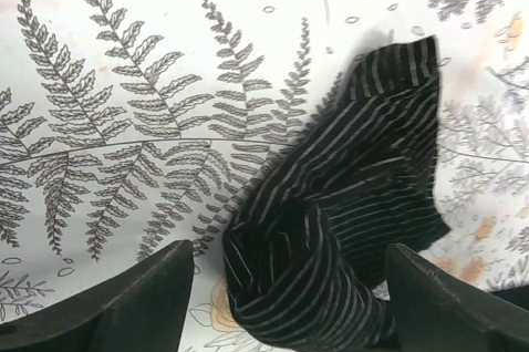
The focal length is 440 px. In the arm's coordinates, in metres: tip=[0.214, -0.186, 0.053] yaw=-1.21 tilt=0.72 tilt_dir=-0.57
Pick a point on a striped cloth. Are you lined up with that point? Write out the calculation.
Striped cloth: pixel (304, 244)
Where the gripper would land if lowered vertically: (241, 214)
Offset right in the image ≈ 0.015 m
Offset up in the image ≈ -0.007 m
Image right, in the arm's axes = (cos(yaw), sin(yaw)) = (cos(-1.21), sin(-1.21)) = (0.353, -0.936)
Image up, in the arm's axes = (-sin(yaw), cos(yaw)) = (0.936, 0.353)
Move = offset right * image right + offset up * image up = 0.015 * (0.353, -0.936) + (-0.007) * (0.936, 0.353) = (-0.001, -0.017) m
Goal = tip + move = (0.214, -0.186) + (-0.001, -0.017) = (0.213, -0.203) m
Distance to move = sqrt((-0.001)^2 + (-0.017)^2) = 0.017 m
Lined up (within 0.02 m)? 0.017 < 0.02, so yes
